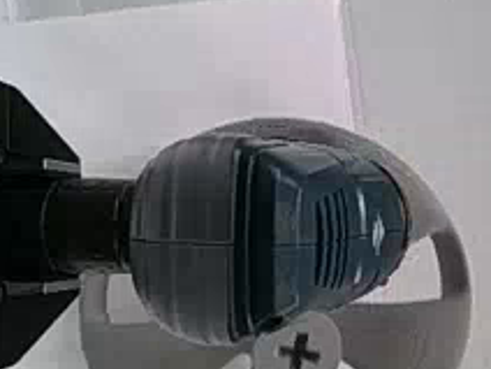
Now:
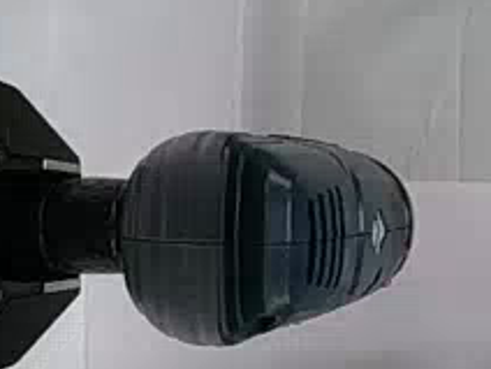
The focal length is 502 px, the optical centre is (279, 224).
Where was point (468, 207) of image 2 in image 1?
[183, 25]
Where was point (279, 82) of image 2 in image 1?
out of view
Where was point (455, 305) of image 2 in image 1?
[188, 105]
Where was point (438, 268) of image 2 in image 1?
[169, 78]
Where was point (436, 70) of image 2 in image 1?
out of view
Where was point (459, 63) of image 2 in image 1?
out of view
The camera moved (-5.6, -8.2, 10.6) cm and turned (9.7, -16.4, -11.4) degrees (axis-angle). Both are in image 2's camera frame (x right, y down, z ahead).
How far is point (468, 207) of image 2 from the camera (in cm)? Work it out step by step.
Same point in image 1: (183, 25)
Lens distortion: small
Without the rotation = (183, 25) rotated by (-9.7, 16.4, 11.4) degrees = (359, 118)
Parallax in x = 359 - 468 = -109 px
Pixels from centre = 359 - 279 = 80 px
Depth = (focal length * move right - pixels from centre * move ahead) / parallax = (502 * (-5.6) - 80 * 10.6) / (-109) = (-2811.2 - 848) / (-109) = -3659.2 / (-109) = 33.6 cm
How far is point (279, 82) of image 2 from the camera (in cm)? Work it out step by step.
Same point in image 1: out of view, so can't triangulate
Depth ≈ 91.6 cm
